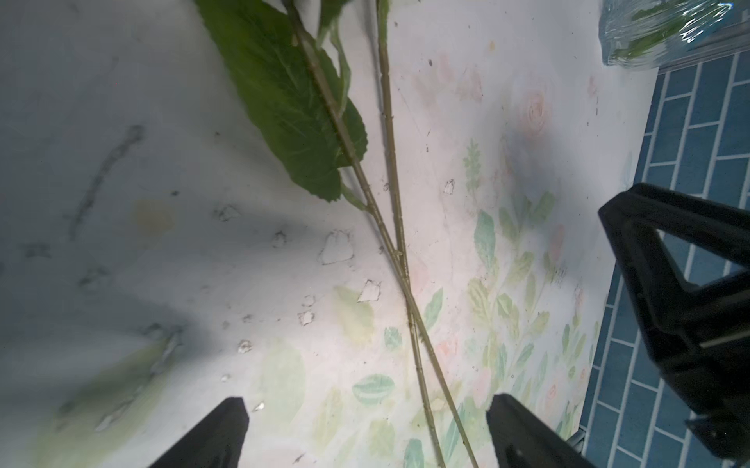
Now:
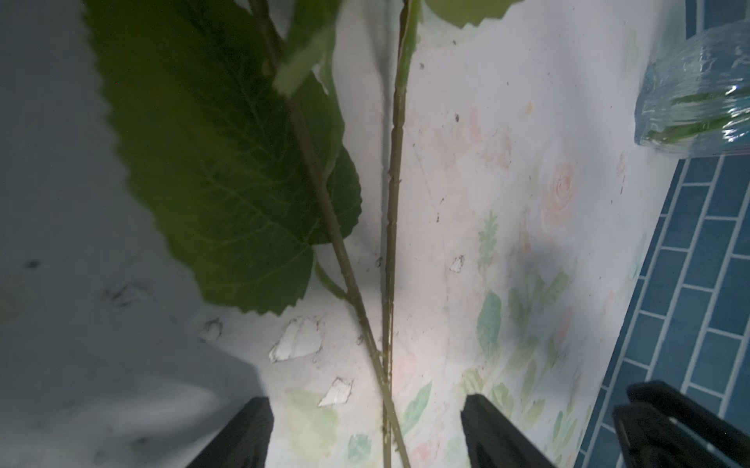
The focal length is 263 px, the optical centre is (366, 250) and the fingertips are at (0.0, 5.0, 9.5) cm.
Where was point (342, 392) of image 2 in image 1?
[374, 291]
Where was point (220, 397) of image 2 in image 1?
[290, 288]
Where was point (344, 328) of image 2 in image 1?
[368, 240]
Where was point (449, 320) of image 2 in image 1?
[449, 235]
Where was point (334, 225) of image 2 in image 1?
[352, 149]
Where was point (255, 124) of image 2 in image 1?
[291, 82]
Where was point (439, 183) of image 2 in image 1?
[424, 119]
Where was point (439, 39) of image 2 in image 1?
[406, 0]
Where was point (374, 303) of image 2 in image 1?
[387, 219]
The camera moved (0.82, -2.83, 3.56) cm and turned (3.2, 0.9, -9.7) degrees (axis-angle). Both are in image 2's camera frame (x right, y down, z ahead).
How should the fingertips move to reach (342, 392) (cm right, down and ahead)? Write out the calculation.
In image 1: (374, 291)
Lens distortion: small
Without the rotation = (374, 291) rotated by (-3.2, -0.9, 9.7) degrees = (362, 307)
Shift in y = 307 - 392 = -85 px
Pixels from centre = 307 - 250 = 57 px
Depth = (focal length × move down - pixels from centre × move ahead) / shift = (263 × (-2.83) - 57 × 3.56) / (-85) = (-744.29 - 202.92) / (-85) = -947.21 / (-85) = 11.1 cm
Right of the camera ≈ -1.0 cm
Down from the camera ≈ 5.6 cm
Offset = (right, down, depth) - fingertips = (-1.0, 5.6, 11.1) - (0.0, 5.0, 9.5) = (-1.0, 0.6, 1.6) cm
Would closing now pinch that exact spot? maybe
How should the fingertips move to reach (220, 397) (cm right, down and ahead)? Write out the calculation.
In image 1: (290, 288)
Lens distortion: small
Without the rotation = (290, 288) rotated by (-3.2, -0.9, 9.7) degrees = (278, 289)
Shift in y = 289 - 397 = -108 px
Pixels from centre = 289 - 250 = 39 px
Depth = (focal length × move down - pixels from centre × move ahead) / shift = (263 × (-2.83) - 39 × 3.56) / (-108) = (-744.29 - 138.84) / (-108) = -883.13 / (-108) = 8.2 cm
Right of the camera ≈ -4.6 cm
Down from the camera ≈ 4.3 cm
Offset = (right, down, depth) - fingertips = (-4.6, 4.3, 8.2) - (0.0, 5.0, 9.5) = (-4.6, -0.7, -1.3) cm
Would closing now pinch that exact spot? maybe
